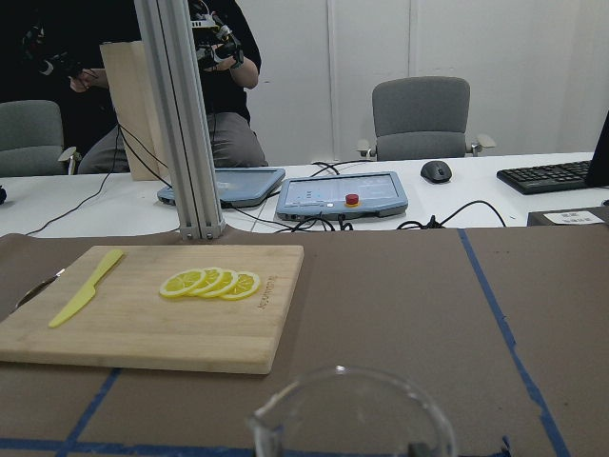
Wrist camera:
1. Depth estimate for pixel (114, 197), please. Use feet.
4.1 ft.
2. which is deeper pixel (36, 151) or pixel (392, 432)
Pixel (36, 151).
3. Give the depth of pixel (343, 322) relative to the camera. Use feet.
1.6 ft.
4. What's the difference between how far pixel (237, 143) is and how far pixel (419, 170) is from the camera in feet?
0.8 ft.
